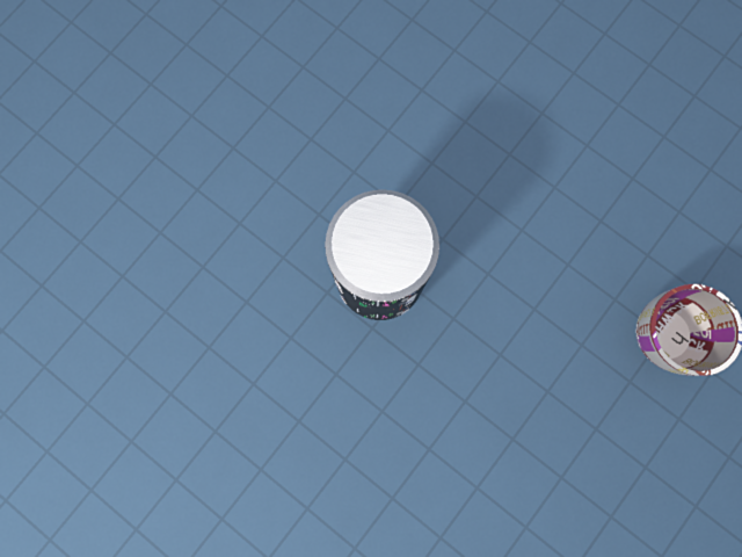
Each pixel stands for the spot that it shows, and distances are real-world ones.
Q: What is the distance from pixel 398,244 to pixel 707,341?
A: 10.0in
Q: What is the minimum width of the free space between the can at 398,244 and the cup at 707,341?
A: 6.0in
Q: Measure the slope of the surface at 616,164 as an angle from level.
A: 0°
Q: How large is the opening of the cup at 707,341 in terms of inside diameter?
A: 2.2in
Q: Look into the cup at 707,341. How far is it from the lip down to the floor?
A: 1.8in
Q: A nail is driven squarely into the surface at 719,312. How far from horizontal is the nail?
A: 4°
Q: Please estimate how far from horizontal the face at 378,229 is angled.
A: 0°
